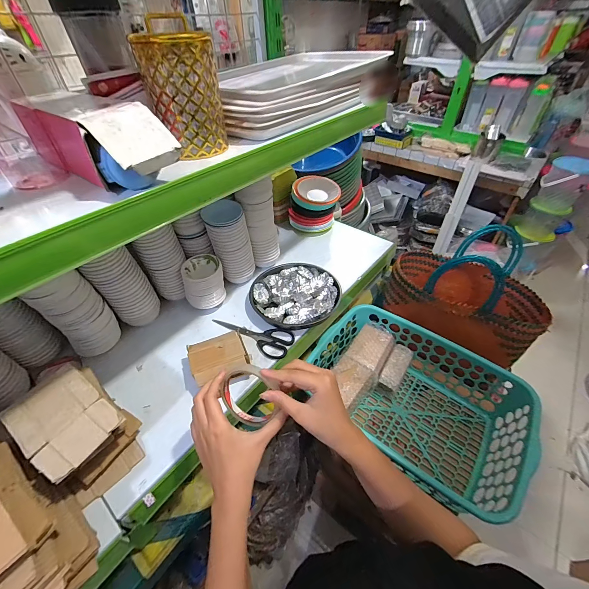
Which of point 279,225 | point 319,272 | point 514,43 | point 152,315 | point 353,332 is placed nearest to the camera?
point 152,315

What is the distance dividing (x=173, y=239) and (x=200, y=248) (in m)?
0.069

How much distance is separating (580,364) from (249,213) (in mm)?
2192

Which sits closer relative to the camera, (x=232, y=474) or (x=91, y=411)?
(x=232, y=474)

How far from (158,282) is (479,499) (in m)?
0.816

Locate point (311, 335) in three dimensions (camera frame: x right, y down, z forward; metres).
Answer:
(0.038, 0.094, 0.657)

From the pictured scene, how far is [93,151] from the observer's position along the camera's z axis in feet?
1.009

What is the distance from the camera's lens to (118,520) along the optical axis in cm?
41.0

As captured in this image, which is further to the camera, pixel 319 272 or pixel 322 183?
pixel 322 183

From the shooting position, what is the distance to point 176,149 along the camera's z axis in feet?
1.092

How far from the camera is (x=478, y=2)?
84.2 cm

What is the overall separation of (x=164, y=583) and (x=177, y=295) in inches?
26.03

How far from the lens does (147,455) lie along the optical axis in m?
0.467

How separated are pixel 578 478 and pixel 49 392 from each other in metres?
2.017

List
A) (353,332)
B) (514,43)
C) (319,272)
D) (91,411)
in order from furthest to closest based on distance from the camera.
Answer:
(514,43), (353,332), (319,272), (91,411)

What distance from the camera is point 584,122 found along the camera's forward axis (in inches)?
70.22

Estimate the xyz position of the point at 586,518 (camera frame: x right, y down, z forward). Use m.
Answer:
(1.249, 0.958, 1.229)

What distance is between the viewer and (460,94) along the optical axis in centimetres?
175.7

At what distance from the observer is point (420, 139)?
1.992 m

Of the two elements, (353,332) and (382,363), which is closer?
(382,363)

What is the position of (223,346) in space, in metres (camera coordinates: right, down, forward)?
(-0.137, 0.100, 0.556)

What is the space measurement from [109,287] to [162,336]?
0.489 ft

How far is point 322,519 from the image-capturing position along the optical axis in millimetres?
1277
